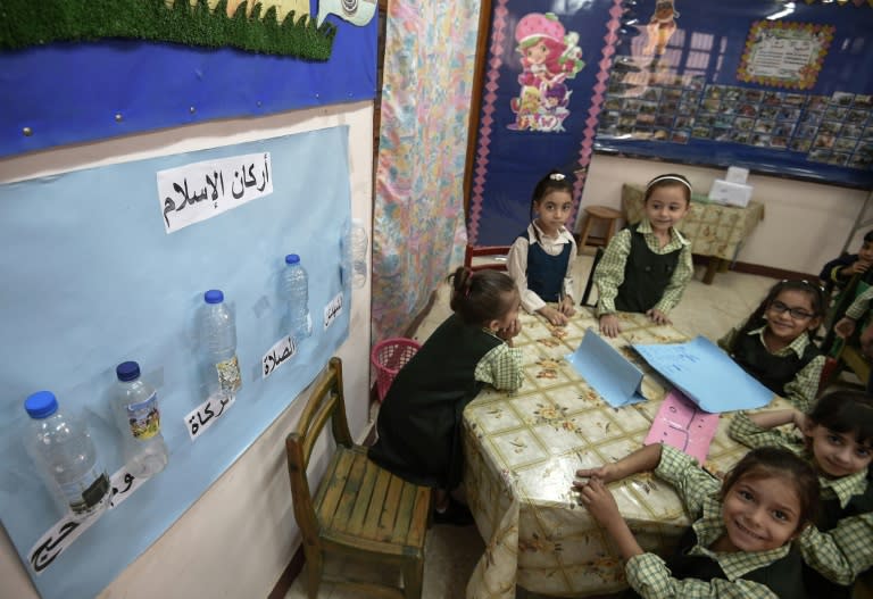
Between the spot at (x=466, y=399) and the plastic water bottle located at (x=66, y=457), the one more in the foreground is the plastic water bottle located at (x=66, y=457).
The pink plastic basket located at (x=391, y=360) and the pink folder located at (x=683, y=426) are 1.24 meters apart.
Of the blue folder located at (x=706, y=375) and the pink plastic basket, the more distant from the viewpoint is the pink plastic basket.
